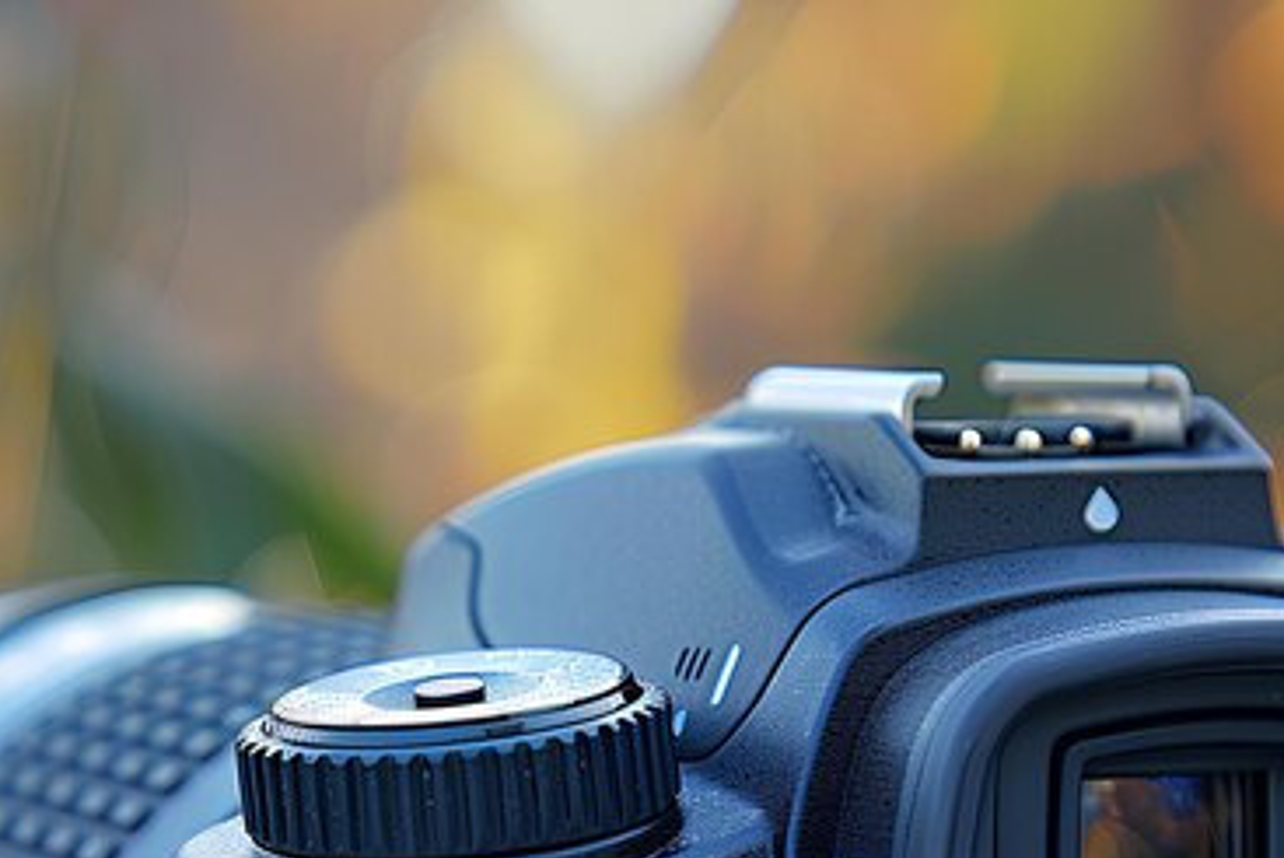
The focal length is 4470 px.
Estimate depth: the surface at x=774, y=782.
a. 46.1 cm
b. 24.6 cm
b. 24.6 cm
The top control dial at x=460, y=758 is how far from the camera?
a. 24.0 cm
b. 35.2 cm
a. 24.0 cm
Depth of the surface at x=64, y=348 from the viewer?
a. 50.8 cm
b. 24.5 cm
a. 50.8 cm
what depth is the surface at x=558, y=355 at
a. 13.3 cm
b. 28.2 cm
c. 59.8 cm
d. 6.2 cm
c. 59.8 cm
